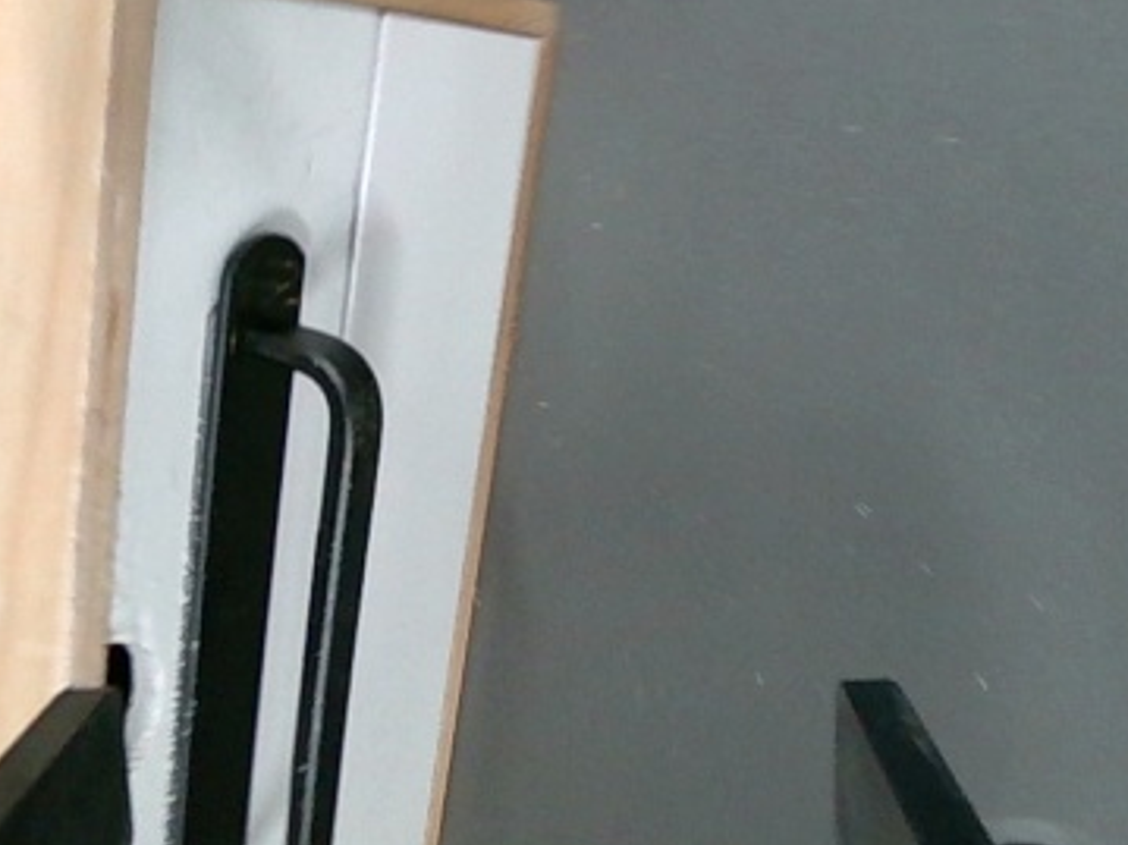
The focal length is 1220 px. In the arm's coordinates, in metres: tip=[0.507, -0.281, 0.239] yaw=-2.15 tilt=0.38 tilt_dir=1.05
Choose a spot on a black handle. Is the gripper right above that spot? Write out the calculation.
Black handle: at (256, 353)
Spot straight below the gripper: (818, 413)
Offset right in the picture ≈ -0.095 m
Offset up in the picture ≈ 0.041 m
Picture right, in the arm's axes = (cos(yaw), sin(yaw)) = (cos(-2.15), sin(-2.15)) = (-0.547, -0.837)
Picture up, in the arm's axes = (-sin(yaw), cos(yaw)) = (0.837, -0.547)
Move = offset right * picture right + offset up * picture up = -0.095 * (-0.547, -0.837) + 0.041 * (0.837, -0.547) = (0.086, 0.057) m
Goal = tip + move = (0.507, -0.281) + (0.086, 0.057) = (0.593, -0.224) m
Length of the move = sqrt(0.086^2 + 0.057^2) = 0.103 m
Lined up (within 0.02 m)? 0.103 >= 0.02, so no
